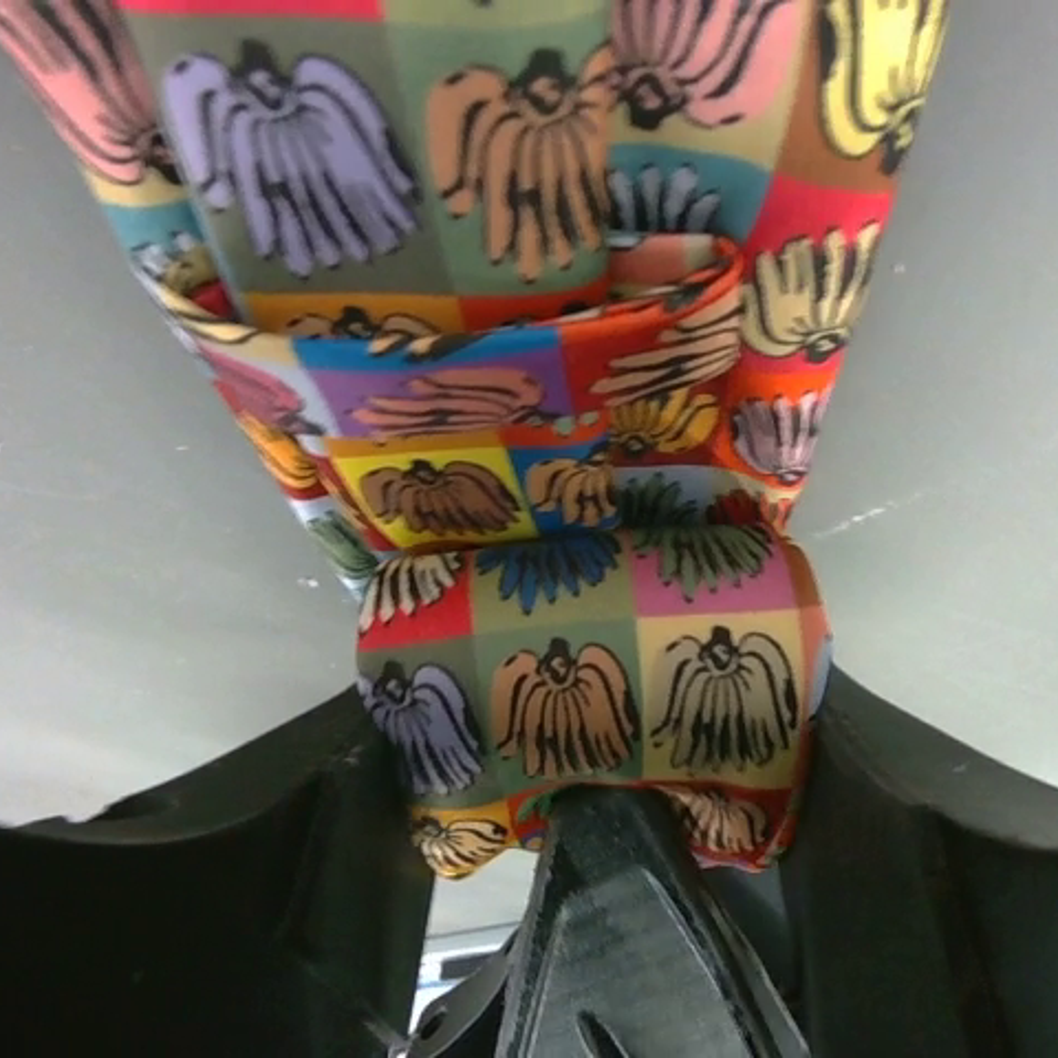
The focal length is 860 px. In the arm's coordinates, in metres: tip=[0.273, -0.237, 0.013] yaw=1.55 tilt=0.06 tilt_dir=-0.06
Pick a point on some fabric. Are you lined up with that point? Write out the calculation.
Fabric: at (512, 270)
Spot straight below the gripper: (605, 628)
Gap right in the picture ≈ -0.007 m
Gap up in the picture ≈ 0.089 m
Picture right, in the arm's axes = (cos(yaw), sin(yaw)) = (cos(1.55), sin(1.55)) = (0.021, 1.000)
Picture up, in the arm's axes = (-sin(yaw), cos(yaw)) = (-1.000, 0.021)
Move = gap right × picture right + gap up × picture up = -0.007 × (0.021, 1.000) + 0.089 × (-1.000, 0.021) = (-0.089, -0.005) m
Target = tip + move = (0.273, -0.237) + (-0.089, -0.005) = (0.184, -0.242) m
Distance to move = √((-0.089)² + (-0.005)²) = 0.089 m
Lined up (within 0.02 m)? 0.089 ≥ 0.02, so no
